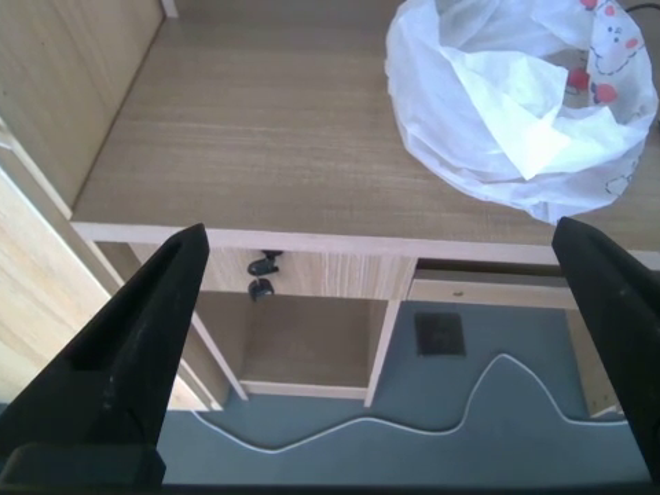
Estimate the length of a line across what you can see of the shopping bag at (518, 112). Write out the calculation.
Actual size ~ 24.1 cm
Edge pixels: (395, 112), (656, 112)
Size in pixels = 656 - 395 = 261 px
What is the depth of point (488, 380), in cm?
103.5
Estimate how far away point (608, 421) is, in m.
0.989
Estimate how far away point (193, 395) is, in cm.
80.8
